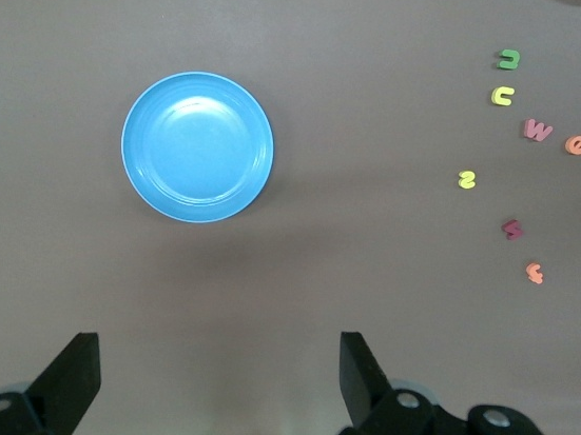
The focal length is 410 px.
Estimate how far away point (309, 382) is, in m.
0.632
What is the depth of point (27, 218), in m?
0.572
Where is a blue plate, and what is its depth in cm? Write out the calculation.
Position in the image: (197, 144)
Edges: (121, 146), (272, 146)
Apparent size = 272 − 121 = 151 px
Real size ≈ 19.6 cm
Depth = focal length × real size ÷ apparent size = 410 × 19.6 ÷ 151 = 53.2 cm
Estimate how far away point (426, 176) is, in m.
0.567
